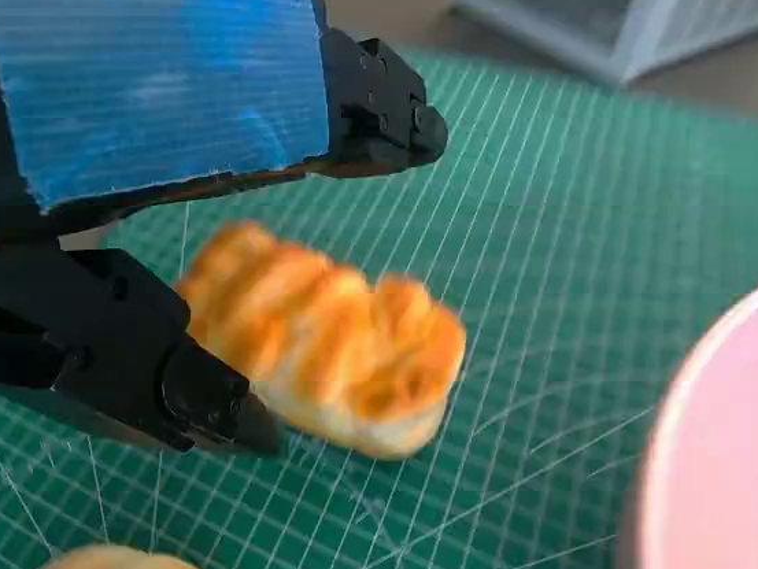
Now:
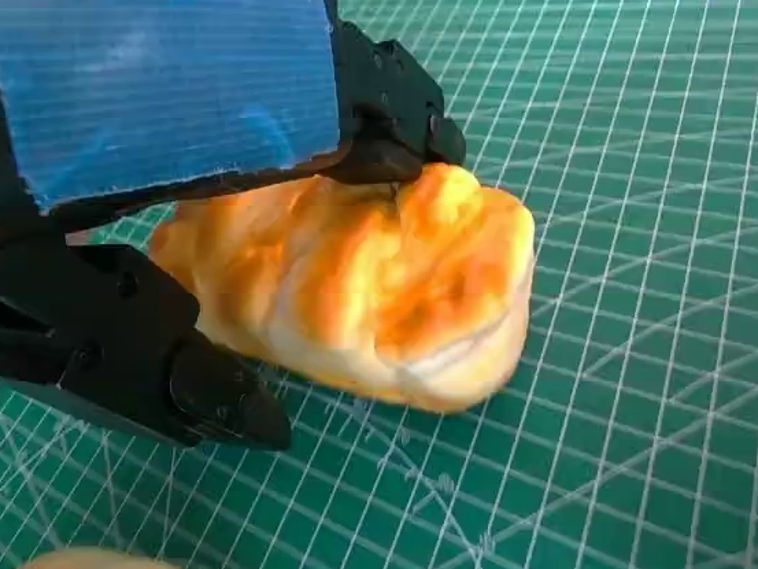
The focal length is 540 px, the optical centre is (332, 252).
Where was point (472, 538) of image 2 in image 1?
[396, 542]
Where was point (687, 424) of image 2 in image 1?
[538, 469]
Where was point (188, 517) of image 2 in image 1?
[173, 525]
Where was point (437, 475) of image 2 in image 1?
[373, 498]
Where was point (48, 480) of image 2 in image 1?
[36, 491]
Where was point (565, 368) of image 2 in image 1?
[464, 425]
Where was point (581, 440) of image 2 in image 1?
[472, 477]
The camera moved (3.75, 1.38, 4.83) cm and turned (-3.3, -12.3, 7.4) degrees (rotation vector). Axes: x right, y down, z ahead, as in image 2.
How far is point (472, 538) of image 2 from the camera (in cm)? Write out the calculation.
In image 1: (396, 542)
Lens distortion: small
Corrected for the turn = (396, 542) rotated by (3.3, 12.3, -7.4) degrees = (551, 500)
Disparity in x = 551 - 472 = 79 px
Pixels from centre = 551 - 332 = 219 px
Depth = (focal length * move right - pixels from centre * move ahead) / disparity = (540 * 3.75 - 219 * 4.83) / 79 = (2025 - 1057.77) / 79 = 967.23 / 79 = 12.2 cm
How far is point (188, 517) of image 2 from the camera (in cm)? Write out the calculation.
In image 1: (173, 525)
Lens distortion: small
Corrected for the turn = (173, 525) rotated by (3.3, 12.3, -7.4) degrees = (327, 489)
Disparity in x = 327 - 188 = 139 px
Pixels from centre = 327 - 332 = -5 px
Depth = (focal length * move right - pixels from centre * move ahead) / disparity = (540 * 3.75 - (-5) * 4.83) / 139 = (2025 - (-24.15)) / 139 = 2049.15 / 139 = 14.7 cm
